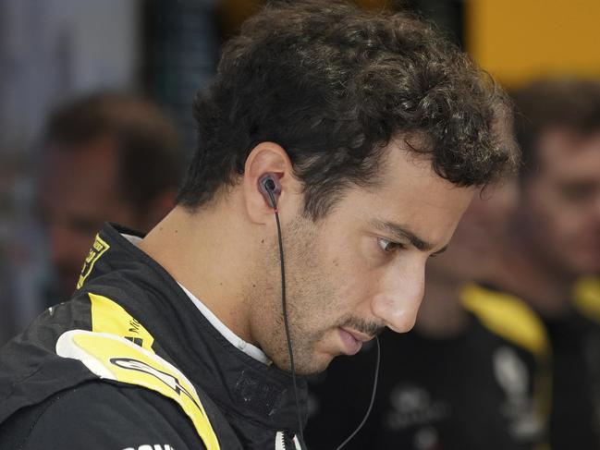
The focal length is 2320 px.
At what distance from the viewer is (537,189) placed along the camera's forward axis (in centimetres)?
1011

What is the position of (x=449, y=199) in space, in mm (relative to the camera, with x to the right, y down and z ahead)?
(274, -47, 4238)

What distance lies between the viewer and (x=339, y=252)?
4.10 metres

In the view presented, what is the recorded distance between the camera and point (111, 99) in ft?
27.1

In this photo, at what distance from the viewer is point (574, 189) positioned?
9.99 metres

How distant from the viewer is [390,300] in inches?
165

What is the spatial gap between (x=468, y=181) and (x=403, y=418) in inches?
137

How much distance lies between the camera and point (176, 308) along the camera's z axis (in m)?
3.90

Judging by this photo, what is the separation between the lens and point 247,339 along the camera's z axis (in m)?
4.20

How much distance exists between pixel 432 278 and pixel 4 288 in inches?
64.2

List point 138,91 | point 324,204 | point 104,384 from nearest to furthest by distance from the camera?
point 104,384 < point 324,204 < point 138,91

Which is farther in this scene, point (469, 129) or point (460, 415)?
point (460, 415)

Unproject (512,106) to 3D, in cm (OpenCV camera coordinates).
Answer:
(44, -25, 482)

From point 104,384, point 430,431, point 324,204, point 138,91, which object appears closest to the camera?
point 104,384

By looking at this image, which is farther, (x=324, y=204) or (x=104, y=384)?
(x=324, y=204)

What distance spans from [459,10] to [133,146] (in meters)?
3.59

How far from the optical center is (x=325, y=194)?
4.07 metres

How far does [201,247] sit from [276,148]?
222 mm

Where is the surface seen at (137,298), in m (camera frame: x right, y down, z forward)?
(-0.27, 0.12, 3.85)

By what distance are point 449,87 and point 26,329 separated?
0.91m

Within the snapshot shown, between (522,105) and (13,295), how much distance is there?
262 centimetres

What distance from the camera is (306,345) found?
13.8 ft

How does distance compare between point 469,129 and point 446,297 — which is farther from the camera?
point 446,297
